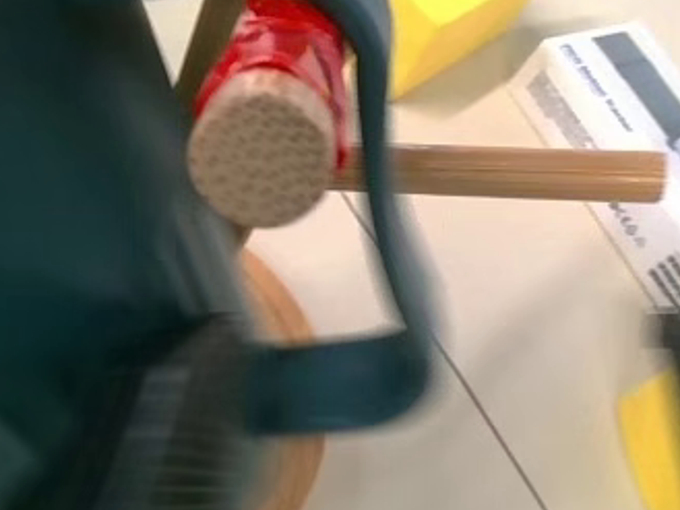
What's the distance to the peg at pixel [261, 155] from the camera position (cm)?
approximately 6.4 cm

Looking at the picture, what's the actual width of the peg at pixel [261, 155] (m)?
approximately 0.013 m

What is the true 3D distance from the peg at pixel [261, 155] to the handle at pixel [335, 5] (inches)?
approximately 0.7 in

